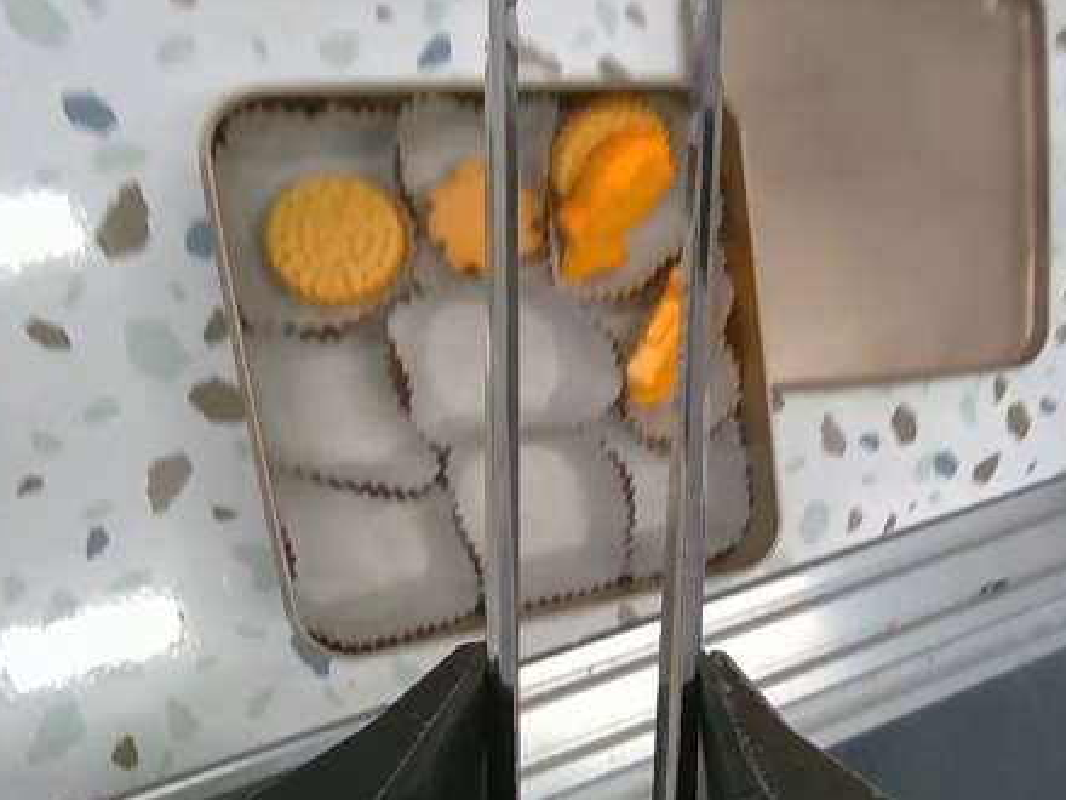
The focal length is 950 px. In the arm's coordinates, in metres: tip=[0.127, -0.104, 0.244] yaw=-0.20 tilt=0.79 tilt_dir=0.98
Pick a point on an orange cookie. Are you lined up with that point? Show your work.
Orange cookie: at (335, 238)
Spot straight below the gripper: (402, 503)
Offset right in the picture ≈ -0.022 m
Offset up in the picture ≈ 0.094 m
Picture right, in the arm's axes = (cos(yaw), sin(yaw)) = (cos(-0.20), sin(-0.20)) = (0.980, -0.199)
Picture up, in the arm's axes = (-sin(yaw), cos(yaw)) = (0.199, 0.980)
Move = offset right * picture right + offset up * picture up = -0.022 * (0.980, -0.199) + 0.094 * (0.199, 0.980) = (-0.003, 0.096) m
Goal = tip + move = (0.127, -0.104) + (-0.003, 0.096) = (0.124, -0.008) m
Distance to move = sqrt((-0.003)^2 + 0.096^2) = 0.096 m
Lined up (within 0.02 m)? 0.096 >= 0.02, so no
